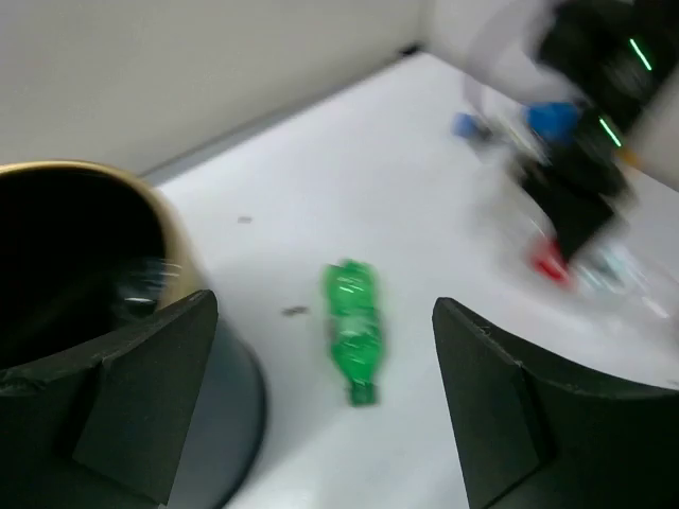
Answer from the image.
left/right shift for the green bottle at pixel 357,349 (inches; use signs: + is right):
+0.9
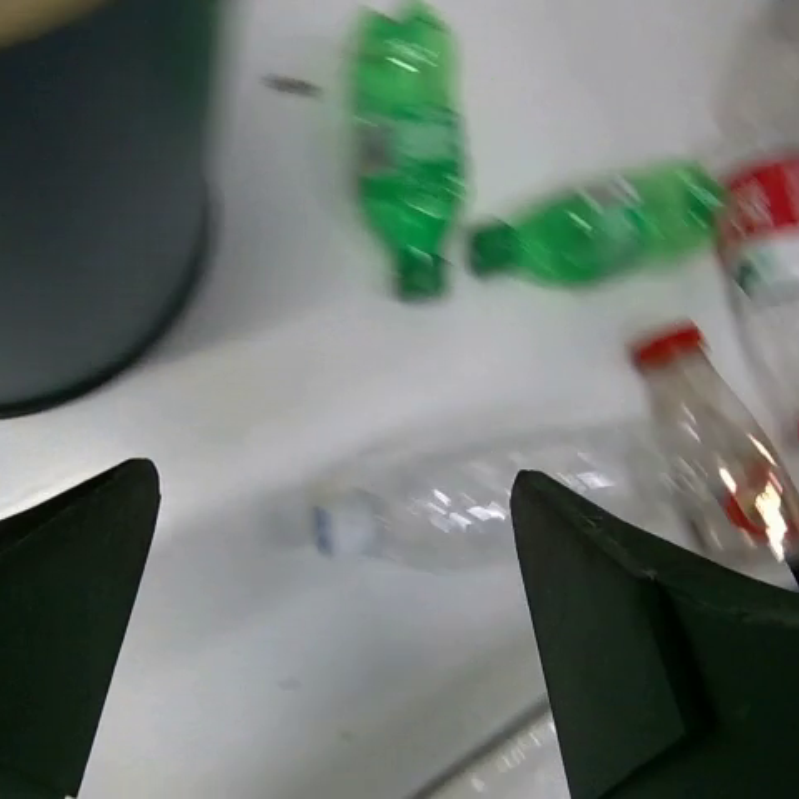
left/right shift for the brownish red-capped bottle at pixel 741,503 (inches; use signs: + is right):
+9.1
